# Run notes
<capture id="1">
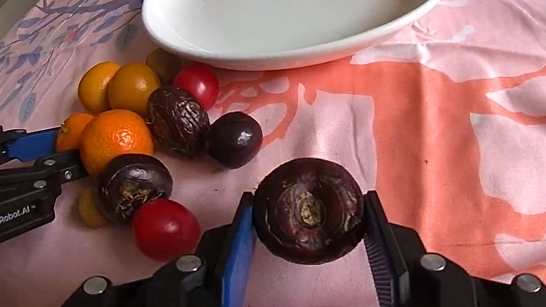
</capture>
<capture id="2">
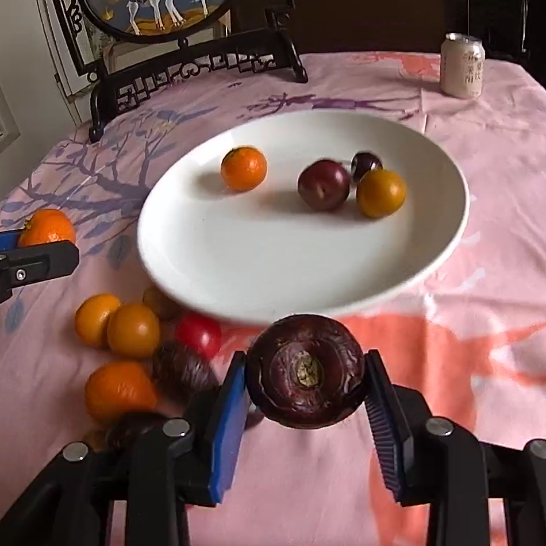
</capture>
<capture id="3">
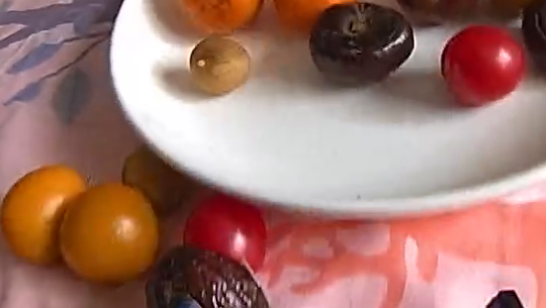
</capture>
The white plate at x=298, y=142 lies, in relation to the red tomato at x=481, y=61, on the left side of it in the image.
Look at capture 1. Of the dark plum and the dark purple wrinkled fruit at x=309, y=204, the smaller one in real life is the dark plum.
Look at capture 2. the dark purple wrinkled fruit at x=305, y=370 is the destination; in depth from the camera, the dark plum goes closer
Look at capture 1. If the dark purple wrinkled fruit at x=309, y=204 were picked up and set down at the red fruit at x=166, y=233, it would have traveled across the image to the left.
